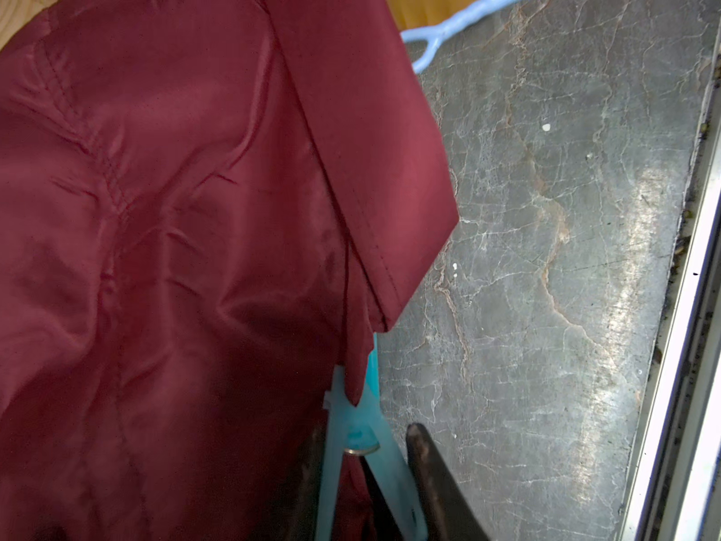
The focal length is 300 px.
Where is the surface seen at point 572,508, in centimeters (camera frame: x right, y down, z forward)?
(13.0, 13.7, 18.4)

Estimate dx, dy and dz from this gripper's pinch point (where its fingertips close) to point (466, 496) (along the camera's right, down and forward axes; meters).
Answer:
(0.070, 0.094, 0.110)

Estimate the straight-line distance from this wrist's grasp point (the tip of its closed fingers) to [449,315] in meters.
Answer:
0.133

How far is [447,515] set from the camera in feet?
0.201

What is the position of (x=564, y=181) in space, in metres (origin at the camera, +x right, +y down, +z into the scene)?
(0.130, -0.053, 0.189)

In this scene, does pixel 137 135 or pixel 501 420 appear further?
pixel 501 420

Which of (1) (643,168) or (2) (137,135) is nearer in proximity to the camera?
(2) (137,135)

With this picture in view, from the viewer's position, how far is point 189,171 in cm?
12.7

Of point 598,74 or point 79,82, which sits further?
point 598,74

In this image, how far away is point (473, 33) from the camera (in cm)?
21.1

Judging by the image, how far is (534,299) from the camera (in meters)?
0.193

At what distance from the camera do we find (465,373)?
20.7 cm

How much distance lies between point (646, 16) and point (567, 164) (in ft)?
0.292

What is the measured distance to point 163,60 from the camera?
12.6 centimetres

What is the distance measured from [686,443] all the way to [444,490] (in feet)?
0.661

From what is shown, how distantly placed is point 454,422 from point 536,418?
0.052 metres

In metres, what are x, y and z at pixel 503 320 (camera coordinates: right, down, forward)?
(0.095, 0.031, 0.200)

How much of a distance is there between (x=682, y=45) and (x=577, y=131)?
0.213 feet

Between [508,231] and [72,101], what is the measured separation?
0.774 feet

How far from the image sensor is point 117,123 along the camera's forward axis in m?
0.129

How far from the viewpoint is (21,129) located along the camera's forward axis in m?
0.132

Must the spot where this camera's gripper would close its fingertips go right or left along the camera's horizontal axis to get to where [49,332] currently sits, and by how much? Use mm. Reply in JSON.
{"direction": "left", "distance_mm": 126}

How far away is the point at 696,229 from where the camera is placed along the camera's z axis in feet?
0.555

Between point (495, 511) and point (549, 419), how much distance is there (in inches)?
2.68

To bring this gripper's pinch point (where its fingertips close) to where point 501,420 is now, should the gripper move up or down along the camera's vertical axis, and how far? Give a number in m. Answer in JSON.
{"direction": "down", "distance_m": 0.043}
